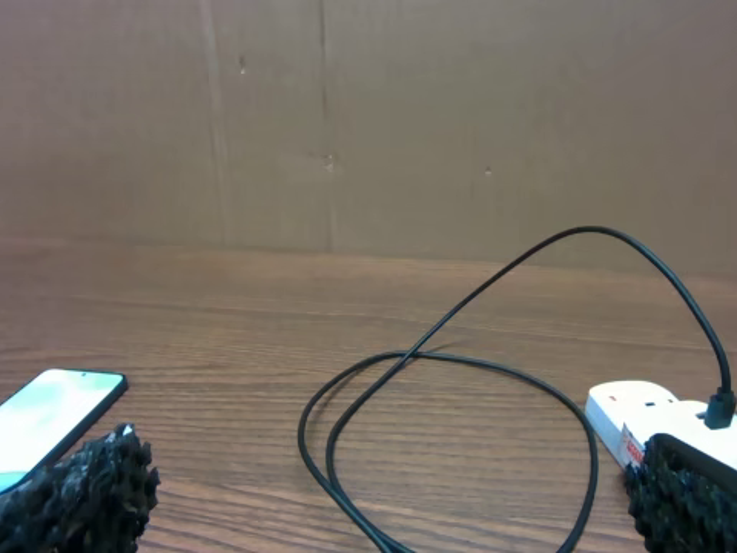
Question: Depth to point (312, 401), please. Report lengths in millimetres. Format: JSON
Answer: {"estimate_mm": 367}

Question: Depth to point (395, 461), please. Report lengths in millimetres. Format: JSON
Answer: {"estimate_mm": 334}

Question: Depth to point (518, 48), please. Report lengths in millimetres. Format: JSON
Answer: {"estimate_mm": 520}

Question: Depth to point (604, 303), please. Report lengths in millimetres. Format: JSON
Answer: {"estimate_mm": 519}

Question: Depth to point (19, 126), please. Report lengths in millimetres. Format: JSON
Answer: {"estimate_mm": 679}

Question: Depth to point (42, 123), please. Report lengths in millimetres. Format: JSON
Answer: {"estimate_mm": 670}

